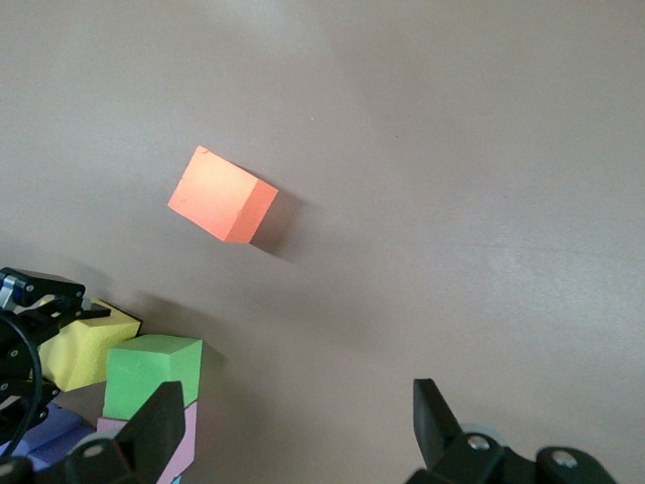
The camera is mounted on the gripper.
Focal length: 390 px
The physical width of the orange block near [218, 196] comes out to 7.7 cm.
The distance from the pink block near [182, 458] to the green block near [148, 360] is 10.5 cm.
In this image, the depth of the lime-yellow block near [75, 355] is roughly 31.9 cm.
